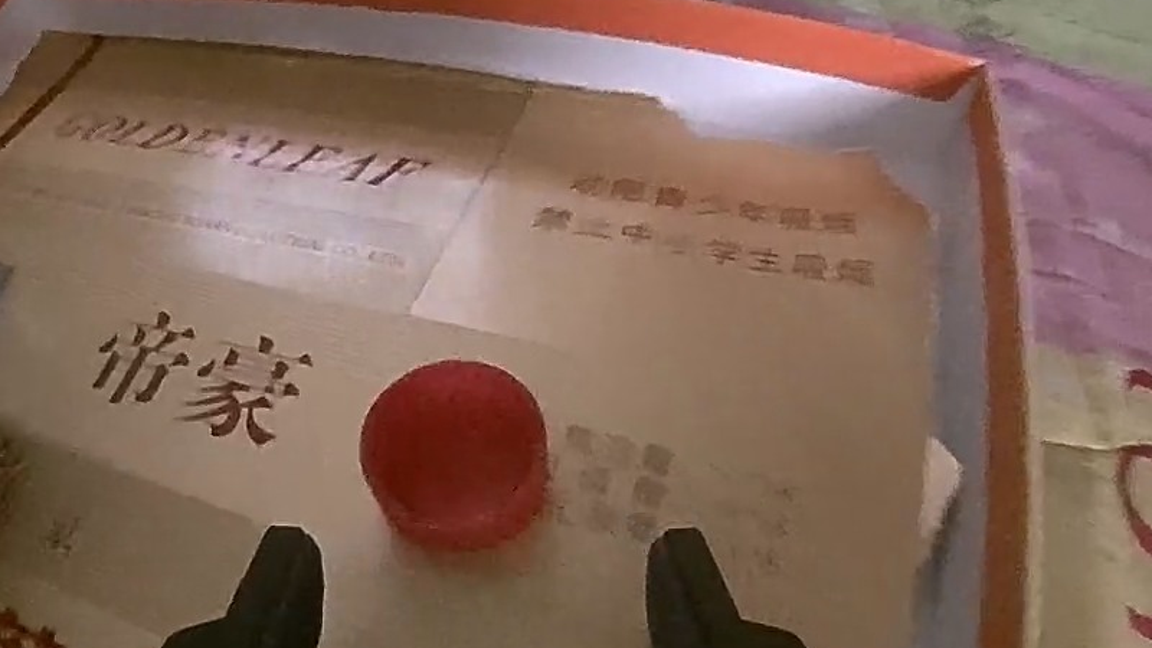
From the camera's view, does putting your hand on the left side of the large dark printed characters at (202,382) and pushing move the large dark printed characters at (202,382) toward the red cap at (454,451)?
yes

To set a block down between the large dark printed characters at (202,382) and the red cap at (454,451) in the image, which side of the red cap at (454,451) should it go on, right or left?
left

